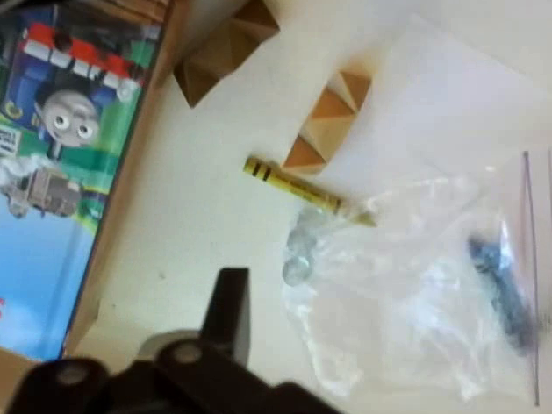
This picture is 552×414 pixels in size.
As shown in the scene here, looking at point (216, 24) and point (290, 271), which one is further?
point (290, 271)

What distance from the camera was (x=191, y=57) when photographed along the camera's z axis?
0.335 metres

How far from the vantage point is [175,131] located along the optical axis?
1.214 feet

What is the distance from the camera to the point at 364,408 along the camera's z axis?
0.435 metres

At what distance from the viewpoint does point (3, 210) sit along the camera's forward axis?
12.98 inches

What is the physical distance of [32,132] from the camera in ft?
1.022

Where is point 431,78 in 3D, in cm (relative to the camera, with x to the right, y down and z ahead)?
(8.3, -6.9, 34.3)

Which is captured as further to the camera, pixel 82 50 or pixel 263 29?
pixel 263 29

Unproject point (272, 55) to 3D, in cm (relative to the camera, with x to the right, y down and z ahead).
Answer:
(-0.2, -8.1, 34.7)

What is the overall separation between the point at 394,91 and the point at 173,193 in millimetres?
142

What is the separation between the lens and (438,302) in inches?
15.64

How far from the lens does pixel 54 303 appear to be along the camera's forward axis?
34.9 centimetres

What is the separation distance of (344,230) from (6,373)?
0.819ft

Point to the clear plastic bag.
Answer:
[408, 309]

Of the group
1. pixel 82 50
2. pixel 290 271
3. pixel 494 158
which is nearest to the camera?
pixel 82 50

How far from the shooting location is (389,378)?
423mm

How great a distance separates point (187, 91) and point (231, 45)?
3.4cm

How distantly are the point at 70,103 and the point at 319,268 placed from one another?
0.176 meters
